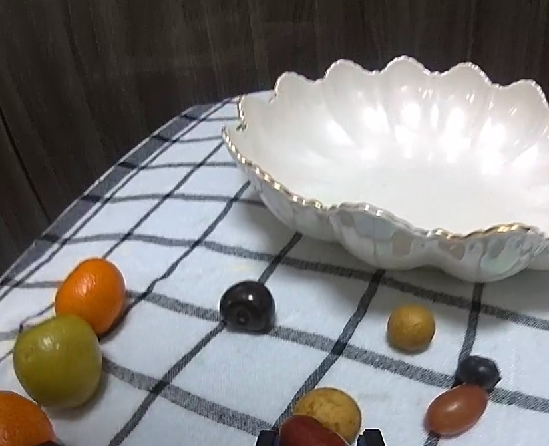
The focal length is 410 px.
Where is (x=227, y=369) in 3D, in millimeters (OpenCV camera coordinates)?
(-23, 70, 188)

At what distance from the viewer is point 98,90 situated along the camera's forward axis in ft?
1.867

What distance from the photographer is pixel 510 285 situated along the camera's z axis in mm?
210

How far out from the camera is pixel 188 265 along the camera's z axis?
259 millimetres

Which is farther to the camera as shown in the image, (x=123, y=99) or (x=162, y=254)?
(x=123, y=99)

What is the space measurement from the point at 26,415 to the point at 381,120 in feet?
1.149

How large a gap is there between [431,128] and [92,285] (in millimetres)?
310

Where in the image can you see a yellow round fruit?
[330, 411]

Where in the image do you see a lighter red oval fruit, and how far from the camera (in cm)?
(456, 411), 13.9 cm

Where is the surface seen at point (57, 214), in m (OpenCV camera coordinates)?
(-0.374, -0.037, 0.645)

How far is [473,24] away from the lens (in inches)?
27.22

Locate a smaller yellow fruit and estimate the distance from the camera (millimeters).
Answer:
(410, 327), 176 millimeters

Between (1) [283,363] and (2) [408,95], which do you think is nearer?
(1) [283,363]

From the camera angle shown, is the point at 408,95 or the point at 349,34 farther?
the point at 349,34

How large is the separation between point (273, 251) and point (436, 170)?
0.505ft

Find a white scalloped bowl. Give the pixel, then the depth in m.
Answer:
(433, 173), 0.310 m

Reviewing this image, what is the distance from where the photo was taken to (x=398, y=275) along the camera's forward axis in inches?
8.98

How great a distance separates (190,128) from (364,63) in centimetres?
38.7

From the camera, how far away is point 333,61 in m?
0.672

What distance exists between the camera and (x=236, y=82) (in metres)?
0.643

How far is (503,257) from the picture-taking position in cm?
16.1
